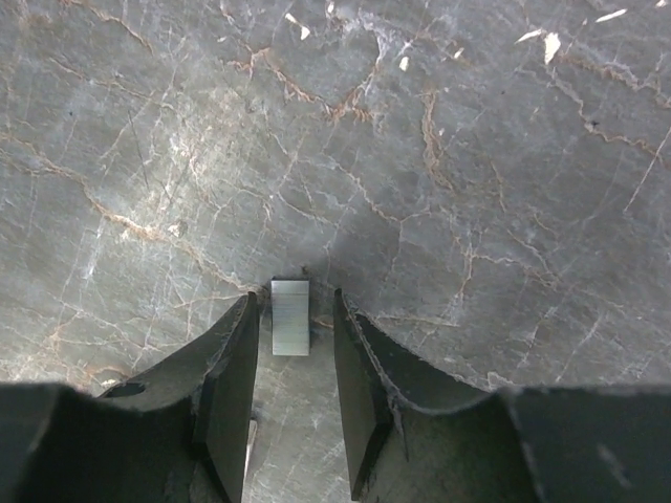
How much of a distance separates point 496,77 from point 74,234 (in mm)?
145

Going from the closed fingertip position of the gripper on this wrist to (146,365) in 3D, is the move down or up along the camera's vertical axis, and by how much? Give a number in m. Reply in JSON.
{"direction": "down", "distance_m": 0.024}

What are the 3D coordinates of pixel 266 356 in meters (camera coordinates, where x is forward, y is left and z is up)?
(0.158, 0.024, -0.037)

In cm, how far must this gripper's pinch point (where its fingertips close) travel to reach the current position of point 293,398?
3.7

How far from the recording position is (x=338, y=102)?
0.459 feet

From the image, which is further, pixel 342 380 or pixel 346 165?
pixel 346 165

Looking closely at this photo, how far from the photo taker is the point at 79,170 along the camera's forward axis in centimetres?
14.5

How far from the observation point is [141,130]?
0.466 feet

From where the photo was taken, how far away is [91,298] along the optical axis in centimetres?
15.4

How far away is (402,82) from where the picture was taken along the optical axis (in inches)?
5.46

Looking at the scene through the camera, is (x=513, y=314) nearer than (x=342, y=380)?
No

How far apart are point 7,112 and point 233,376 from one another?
0.124m

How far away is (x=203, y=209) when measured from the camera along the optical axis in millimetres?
147

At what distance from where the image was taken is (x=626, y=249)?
14.8 cm

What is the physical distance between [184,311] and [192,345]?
0.198ft

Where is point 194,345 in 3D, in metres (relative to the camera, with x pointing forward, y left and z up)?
(0.098, 0.031, -0.021)

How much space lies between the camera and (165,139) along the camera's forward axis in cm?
14.3

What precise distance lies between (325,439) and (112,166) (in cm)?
12.1

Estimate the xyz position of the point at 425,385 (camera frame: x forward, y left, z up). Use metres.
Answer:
(0.078, -0.015, -0.023)

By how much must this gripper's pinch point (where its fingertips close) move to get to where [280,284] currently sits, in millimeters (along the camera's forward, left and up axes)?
(3, 5, 6)

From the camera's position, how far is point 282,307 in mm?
153

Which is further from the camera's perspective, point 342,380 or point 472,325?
point 472,325

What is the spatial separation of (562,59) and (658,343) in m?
0.096

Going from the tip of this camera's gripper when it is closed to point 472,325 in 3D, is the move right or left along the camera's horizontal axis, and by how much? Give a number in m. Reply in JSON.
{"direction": "right", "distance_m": 0.059}
